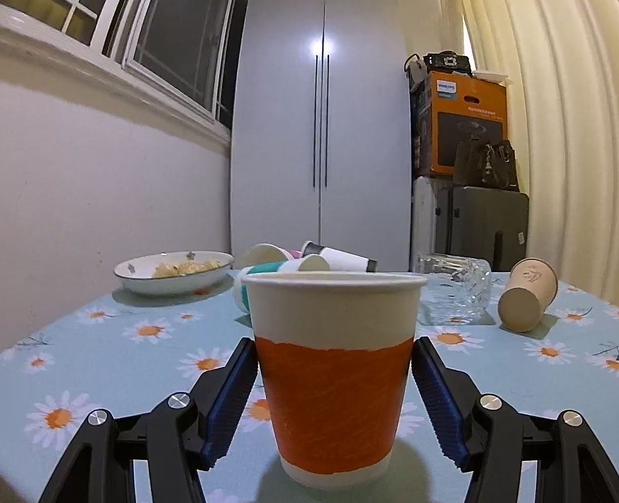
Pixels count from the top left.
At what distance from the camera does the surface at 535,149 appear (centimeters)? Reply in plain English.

It's about 96.4cm away.

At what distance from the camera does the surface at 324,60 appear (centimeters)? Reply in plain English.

It's about 147.2cm away.

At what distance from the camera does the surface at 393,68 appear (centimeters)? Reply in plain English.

It's about 145.0cm away.

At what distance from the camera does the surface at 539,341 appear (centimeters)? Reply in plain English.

It's about 22.3cm away.

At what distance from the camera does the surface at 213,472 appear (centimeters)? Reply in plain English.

It's about 11.2cm away.

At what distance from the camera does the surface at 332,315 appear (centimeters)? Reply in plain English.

It's about 8.7cm away.

